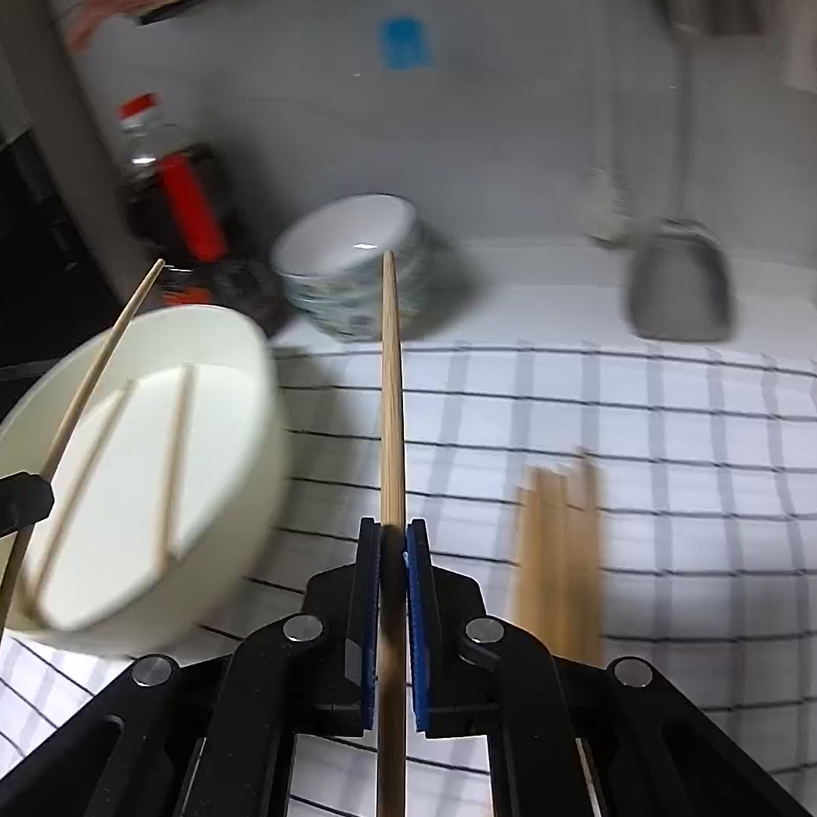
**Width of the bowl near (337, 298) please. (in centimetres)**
11.2 cm

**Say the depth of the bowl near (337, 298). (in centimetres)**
34.0 cm

